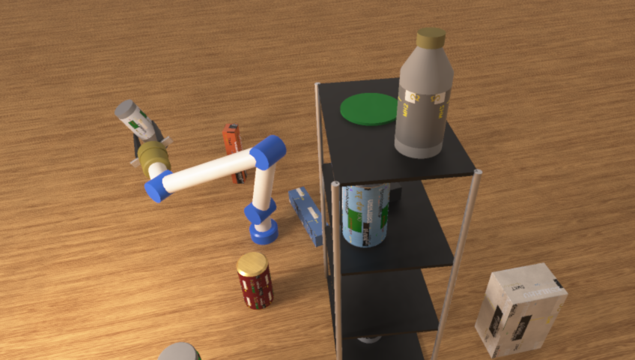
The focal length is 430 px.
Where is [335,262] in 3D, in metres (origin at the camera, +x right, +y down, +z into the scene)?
(0.025, 0.111, 0.581)

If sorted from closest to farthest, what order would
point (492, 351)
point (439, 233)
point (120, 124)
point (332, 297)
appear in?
point (439, 233)
point (492, 351)
point (332, 297)
point (120, 124)

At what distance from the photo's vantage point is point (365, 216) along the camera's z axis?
0.593 metres

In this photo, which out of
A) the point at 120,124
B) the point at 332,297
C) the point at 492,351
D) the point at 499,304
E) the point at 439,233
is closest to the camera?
the point at 439,233

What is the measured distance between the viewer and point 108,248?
1.113 m

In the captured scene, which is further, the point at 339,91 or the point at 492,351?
the point at 492,351

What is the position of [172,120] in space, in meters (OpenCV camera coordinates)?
(-0.540, -0.222, 1.613)

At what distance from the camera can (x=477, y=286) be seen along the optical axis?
0.971 meters

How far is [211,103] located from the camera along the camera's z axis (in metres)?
1.706

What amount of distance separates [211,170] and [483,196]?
745mm

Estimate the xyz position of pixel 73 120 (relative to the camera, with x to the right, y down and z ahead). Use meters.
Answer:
(-0.928, -0.227, 1.646)

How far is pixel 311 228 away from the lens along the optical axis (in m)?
1.084

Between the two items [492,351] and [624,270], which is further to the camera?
[624,270]

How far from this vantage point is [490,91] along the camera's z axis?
168.3 cm

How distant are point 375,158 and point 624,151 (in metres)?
1.194

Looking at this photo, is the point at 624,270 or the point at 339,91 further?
the point at 624,270

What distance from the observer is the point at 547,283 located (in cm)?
76.0

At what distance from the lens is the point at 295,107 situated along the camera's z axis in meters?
1.648

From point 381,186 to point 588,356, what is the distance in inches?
24.04

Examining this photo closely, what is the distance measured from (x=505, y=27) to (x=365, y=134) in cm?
198.8

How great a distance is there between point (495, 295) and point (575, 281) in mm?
316

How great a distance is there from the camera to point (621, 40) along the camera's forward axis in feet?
6.583

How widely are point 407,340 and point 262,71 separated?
138.5 centimetres
